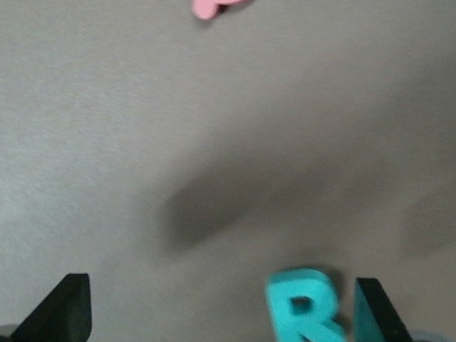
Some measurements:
Determine the physical width of the teal letter. Use meters. Just the number.
0.026

What's the distance from my viewpoint to the teal letter? Use meters. Just the number.
0.171

